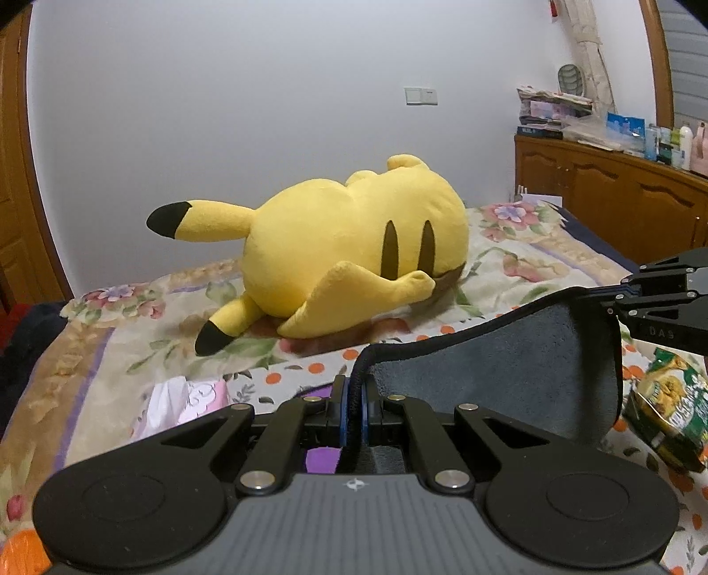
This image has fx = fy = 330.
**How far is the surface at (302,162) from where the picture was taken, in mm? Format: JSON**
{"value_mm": 1392}

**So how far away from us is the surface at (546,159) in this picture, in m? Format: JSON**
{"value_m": 1.398}

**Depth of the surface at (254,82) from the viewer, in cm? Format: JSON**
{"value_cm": 115.1}

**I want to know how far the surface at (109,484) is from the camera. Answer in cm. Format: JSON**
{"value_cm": 4.6}

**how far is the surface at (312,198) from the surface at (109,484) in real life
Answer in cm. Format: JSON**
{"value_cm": 47.2}

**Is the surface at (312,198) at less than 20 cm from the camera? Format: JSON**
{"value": false}

